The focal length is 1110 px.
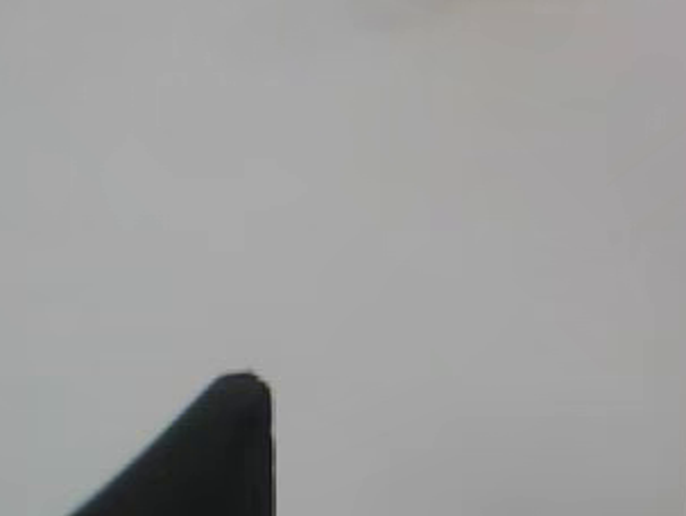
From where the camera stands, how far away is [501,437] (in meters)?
0.363

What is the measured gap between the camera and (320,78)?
0.454 m

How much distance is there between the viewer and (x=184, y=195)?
0.430 metres

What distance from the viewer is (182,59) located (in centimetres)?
46.7

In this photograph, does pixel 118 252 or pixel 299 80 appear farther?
pixel 299 80

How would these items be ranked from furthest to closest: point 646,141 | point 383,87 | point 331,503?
point 383,87
point 646,141
point 331,503

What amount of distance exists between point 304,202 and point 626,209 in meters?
0.120

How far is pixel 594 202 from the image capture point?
1.331 feet

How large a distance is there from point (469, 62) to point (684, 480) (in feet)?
0.619

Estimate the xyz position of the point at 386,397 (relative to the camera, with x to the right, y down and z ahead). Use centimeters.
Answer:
(1.5, 4.6, 37.6)

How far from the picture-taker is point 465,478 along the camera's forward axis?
0.359 meters

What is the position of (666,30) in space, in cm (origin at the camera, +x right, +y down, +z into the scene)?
(13.4, -9.4, 44.5)

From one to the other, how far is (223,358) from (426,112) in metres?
0.126

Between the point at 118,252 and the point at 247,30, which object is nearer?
the point at 118,252

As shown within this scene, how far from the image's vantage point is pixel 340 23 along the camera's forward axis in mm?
468

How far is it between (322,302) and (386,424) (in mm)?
52

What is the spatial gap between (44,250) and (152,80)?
85 millimetres

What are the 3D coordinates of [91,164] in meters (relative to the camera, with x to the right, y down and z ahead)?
(-0.096, -0.037, 0.443)

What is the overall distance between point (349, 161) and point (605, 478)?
154mm

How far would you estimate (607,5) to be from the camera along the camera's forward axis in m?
0.456

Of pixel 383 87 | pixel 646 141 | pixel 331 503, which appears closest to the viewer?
pixel 331 503

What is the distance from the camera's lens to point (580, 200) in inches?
16.03

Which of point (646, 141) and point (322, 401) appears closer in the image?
point (322, 401)
